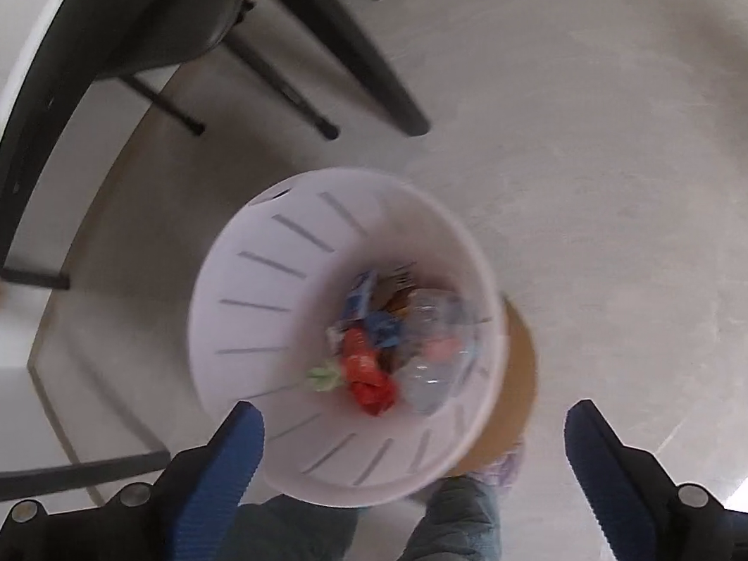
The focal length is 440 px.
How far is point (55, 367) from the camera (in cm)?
112.5
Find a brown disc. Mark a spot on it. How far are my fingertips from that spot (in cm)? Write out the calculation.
Where the fingertips would meet: pixel (415, 412), depth: about 12.9 cm
Brown disc: pixel (520, 385), depth: about 50.6 cm
Forward = object depth - fingertip depth = 50.6 - 12.9 = 37.7 cm
Right of the fingertips: about 13.0 cm
Down from the fingertips: about 7.6 cm
Straight-line distance = sqrt(forward^2 + right^2 + down^2) = sqrt(37.7^2 + 13.0^2 + 7.6^2) = 40.6 cm
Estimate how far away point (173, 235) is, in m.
0.994
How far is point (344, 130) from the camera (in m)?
0.886
